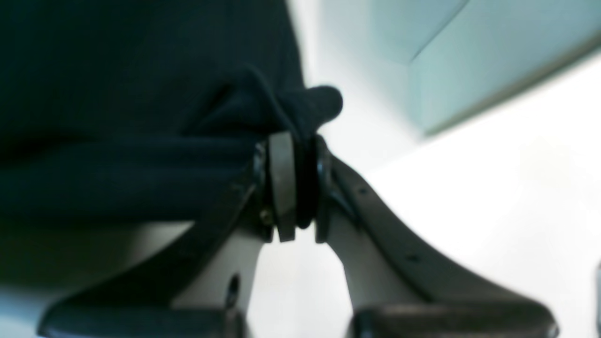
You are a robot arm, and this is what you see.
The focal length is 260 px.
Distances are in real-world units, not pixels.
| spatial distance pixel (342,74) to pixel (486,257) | 272 mm |
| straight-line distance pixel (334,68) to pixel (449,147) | 170 mm |
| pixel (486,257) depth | 300 mm |
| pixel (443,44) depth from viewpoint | 285 mm |
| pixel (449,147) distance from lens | 316 mm |
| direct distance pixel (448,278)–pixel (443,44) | 311 mm |
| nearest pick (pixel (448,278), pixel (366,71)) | Pixel (448,278) |
